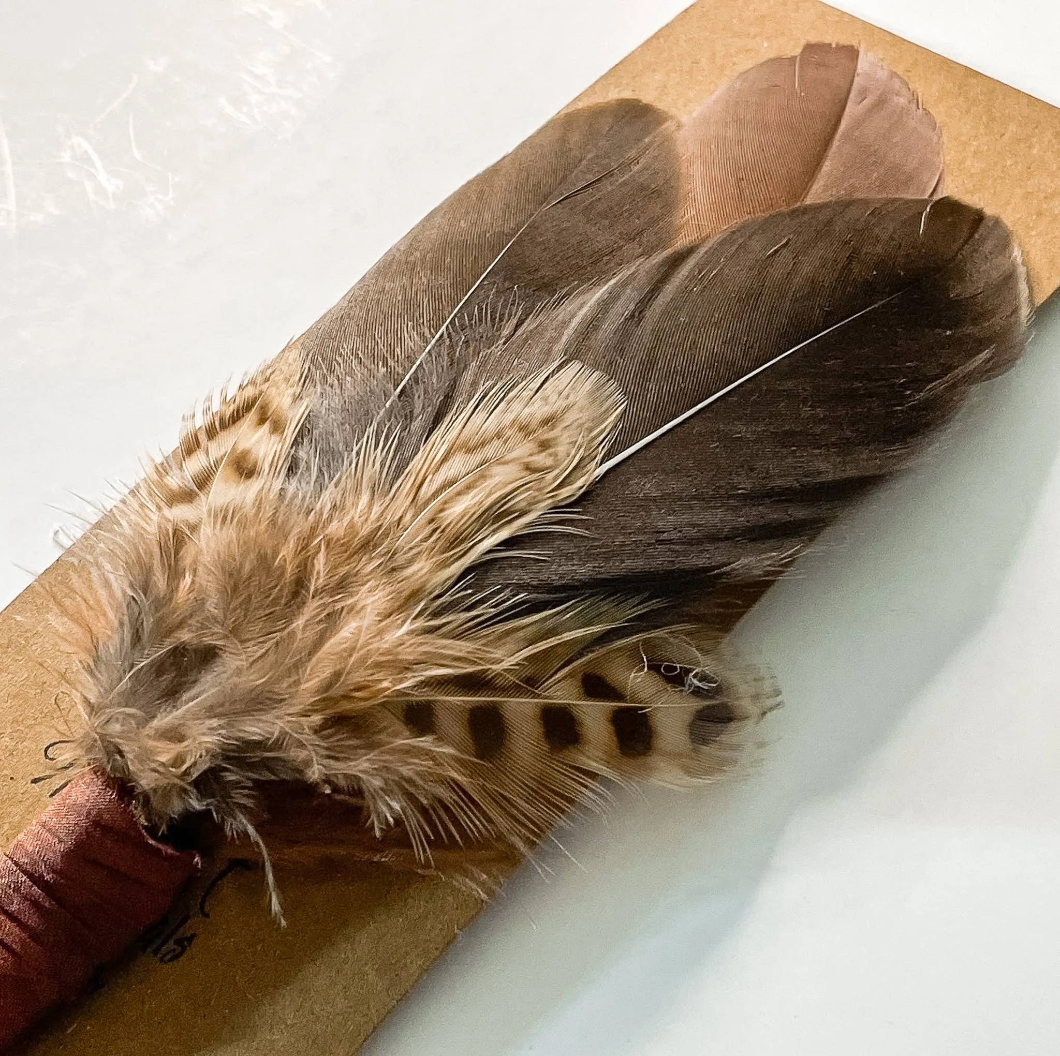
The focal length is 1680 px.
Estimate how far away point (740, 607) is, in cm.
22.4
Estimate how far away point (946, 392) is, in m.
0.222
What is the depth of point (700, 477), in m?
0.212
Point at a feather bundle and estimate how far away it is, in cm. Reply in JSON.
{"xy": [547, 467], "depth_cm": 21.0}
